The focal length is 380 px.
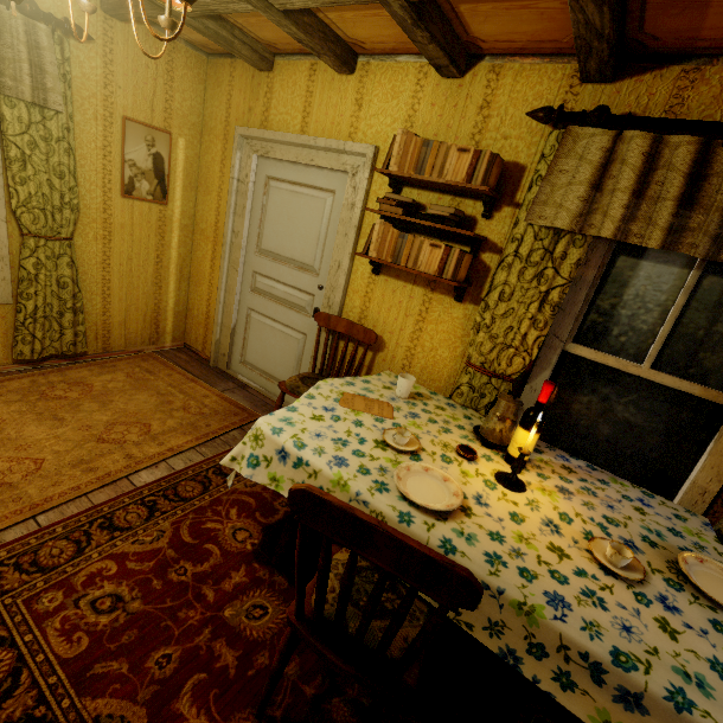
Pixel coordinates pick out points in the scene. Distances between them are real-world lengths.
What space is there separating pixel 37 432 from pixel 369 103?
10.7ft

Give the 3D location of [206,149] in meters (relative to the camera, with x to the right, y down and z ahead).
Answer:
(-1.52, -2.08, 3.73)

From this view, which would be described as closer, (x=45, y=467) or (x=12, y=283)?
(x=45, y=467)

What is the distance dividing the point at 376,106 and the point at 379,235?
96 centimetres

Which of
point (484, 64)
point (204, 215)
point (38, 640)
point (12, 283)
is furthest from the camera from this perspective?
point (204, 215)

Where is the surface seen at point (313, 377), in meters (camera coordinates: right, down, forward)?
(-0.38, 0.13, 3.04)

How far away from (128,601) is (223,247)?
3.02 meters

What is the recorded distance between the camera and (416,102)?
254 centimetres

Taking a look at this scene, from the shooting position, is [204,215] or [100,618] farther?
[204,215]

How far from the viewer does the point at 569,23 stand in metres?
1.80

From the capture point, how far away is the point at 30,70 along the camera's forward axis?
2519 millimetres

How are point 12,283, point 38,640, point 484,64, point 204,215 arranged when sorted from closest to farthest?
1. point 38,640
2. point 484,64
3. point 12,283
4. point 204,215

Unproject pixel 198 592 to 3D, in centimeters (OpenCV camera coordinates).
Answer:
(-79, 112, 184)

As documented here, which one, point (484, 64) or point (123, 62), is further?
point (123, 62)

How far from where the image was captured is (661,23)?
5.39ft

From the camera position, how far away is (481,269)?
2.49 metres

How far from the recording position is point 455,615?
4.39 ft

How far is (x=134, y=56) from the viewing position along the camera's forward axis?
308 cm

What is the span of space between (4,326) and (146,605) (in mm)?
2693

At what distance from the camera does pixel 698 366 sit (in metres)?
2.02

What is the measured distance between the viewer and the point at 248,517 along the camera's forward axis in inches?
92.2

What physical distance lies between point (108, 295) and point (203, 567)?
283cm

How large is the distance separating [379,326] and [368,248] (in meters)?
0.61
